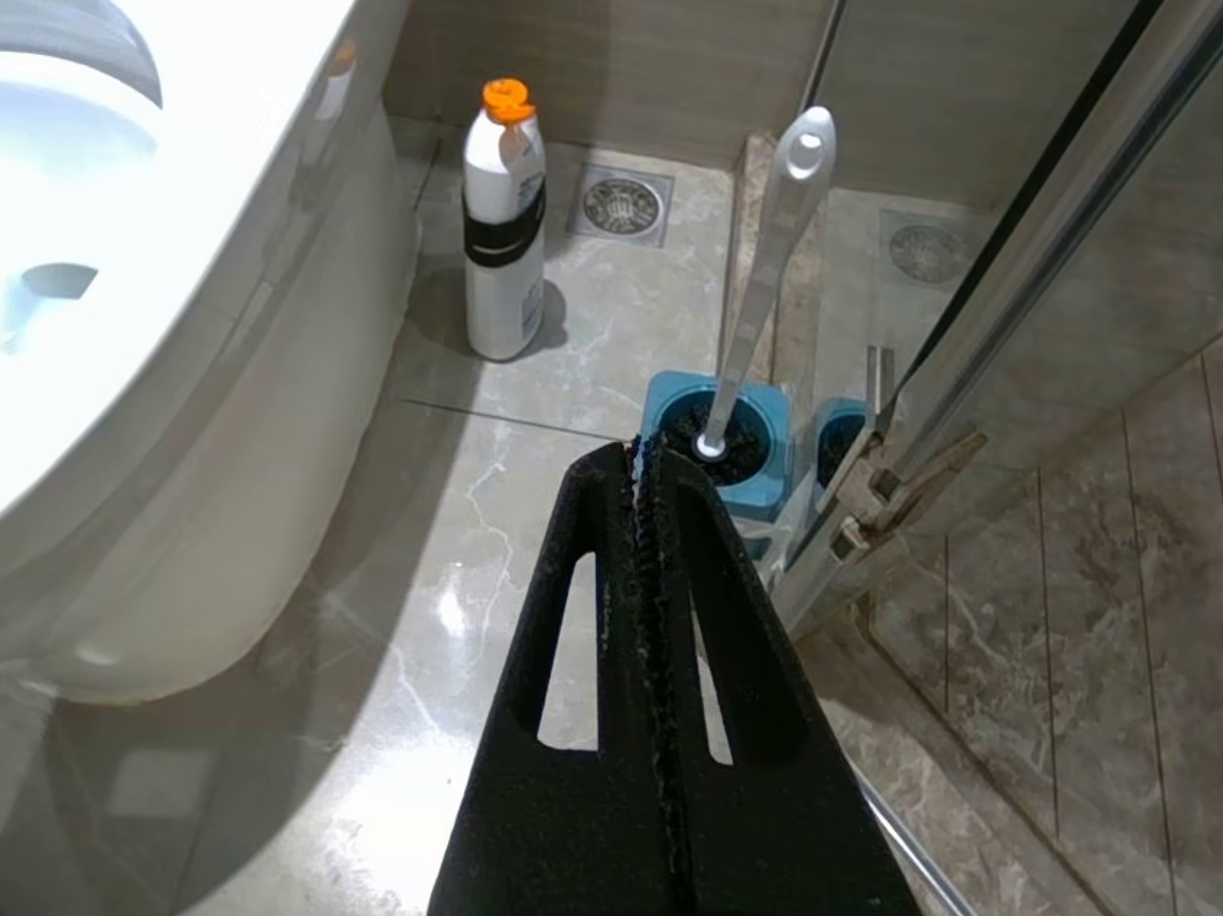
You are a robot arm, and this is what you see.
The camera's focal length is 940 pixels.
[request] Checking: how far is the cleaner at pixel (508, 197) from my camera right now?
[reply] Estimated at 682 mm.
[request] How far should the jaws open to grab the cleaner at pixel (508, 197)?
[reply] About 61 mm.
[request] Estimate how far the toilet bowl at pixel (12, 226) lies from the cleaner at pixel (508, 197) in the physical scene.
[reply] Close to 329 mm.
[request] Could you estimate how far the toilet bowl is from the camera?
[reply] Its depth is about 596 mm.
